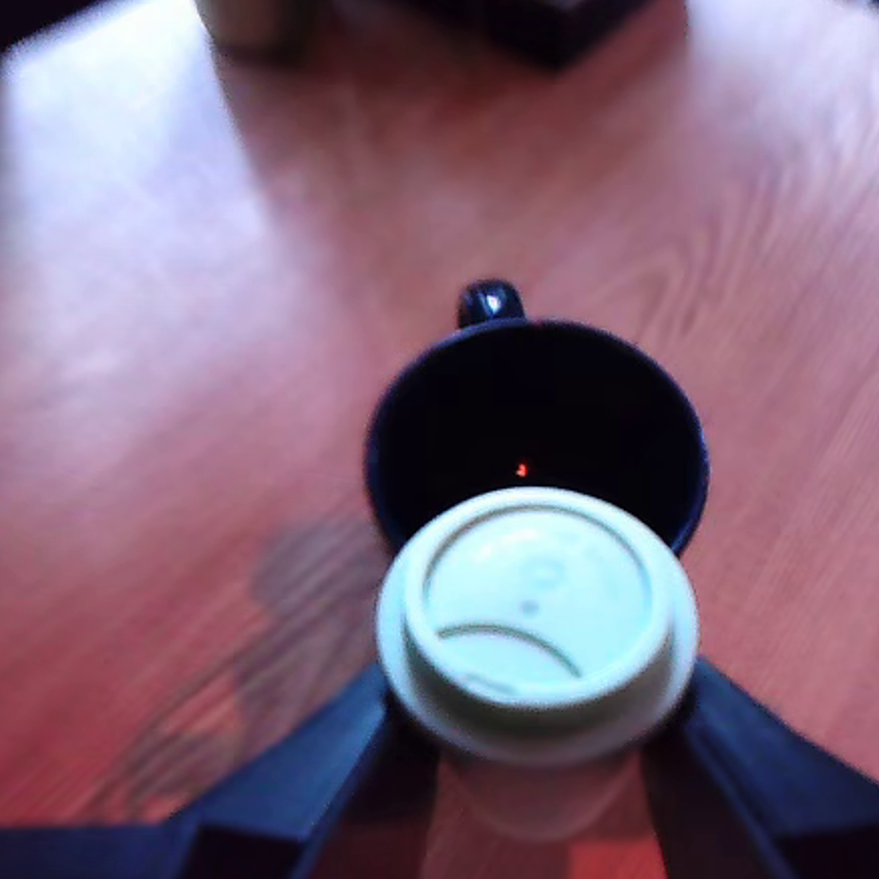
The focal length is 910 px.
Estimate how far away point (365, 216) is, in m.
0.388
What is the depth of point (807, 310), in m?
0.362
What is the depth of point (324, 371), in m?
0.346
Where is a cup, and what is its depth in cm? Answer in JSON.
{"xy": [540, 441], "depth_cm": 27.9}
